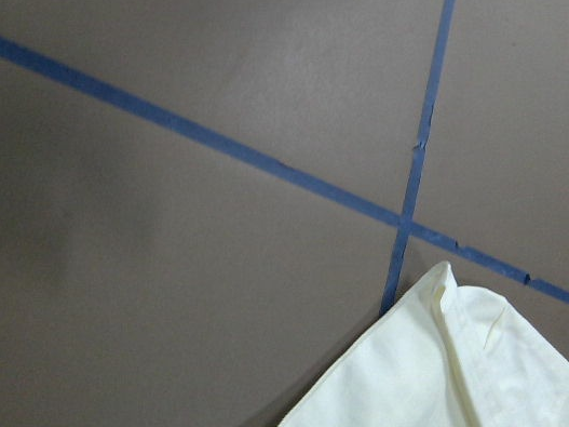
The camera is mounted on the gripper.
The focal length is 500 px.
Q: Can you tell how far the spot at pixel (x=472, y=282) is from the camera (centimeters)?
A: 34.3 centimeters
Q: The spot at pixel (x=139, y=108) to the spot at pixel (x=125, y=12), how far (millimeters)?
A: 48 millimeters
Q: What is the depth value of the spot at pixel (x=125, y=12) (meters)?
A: 0.245 meters
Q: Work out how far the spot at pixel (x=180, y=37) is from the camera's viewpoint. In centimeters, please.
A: 25.8 centimeters
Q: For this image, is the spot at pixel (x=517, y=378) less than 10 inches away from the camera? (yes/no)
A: no
